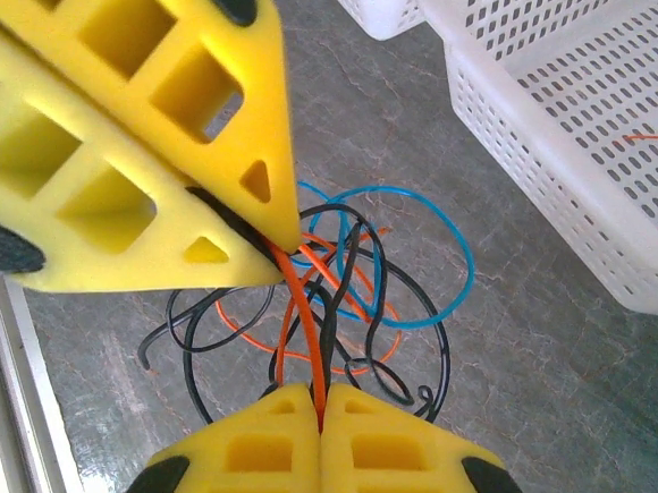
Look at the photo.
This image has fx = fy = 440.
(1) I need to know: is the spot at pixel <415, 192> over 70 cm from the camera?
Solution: No
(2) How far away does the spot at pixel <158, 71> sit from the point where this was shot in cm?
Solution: 5.7
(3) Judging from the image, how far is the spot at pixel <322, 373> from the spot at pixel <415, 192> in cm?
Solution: 24.3
